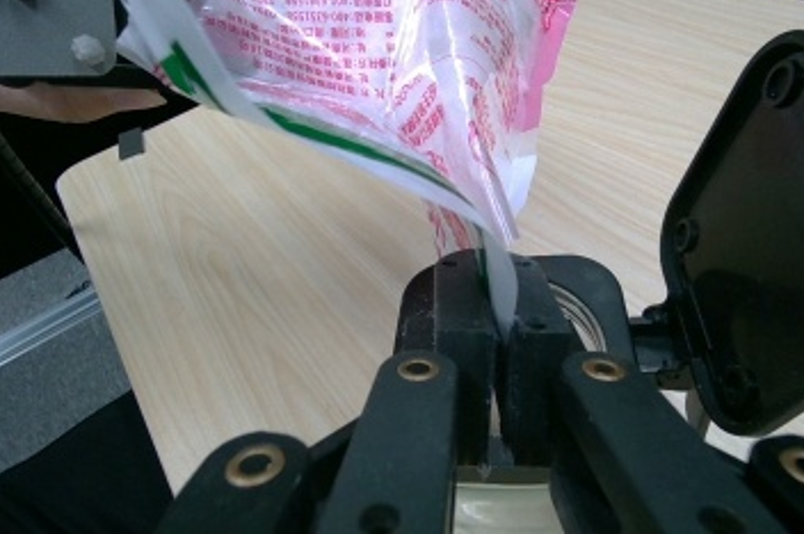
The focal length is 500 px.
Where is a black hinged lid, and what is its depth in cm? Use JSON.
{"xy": [791, 245], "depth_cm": 10.2}
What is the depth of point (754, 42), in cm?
40.3
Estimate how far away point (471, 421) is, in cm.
8.0
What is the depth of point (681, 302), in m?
0.14
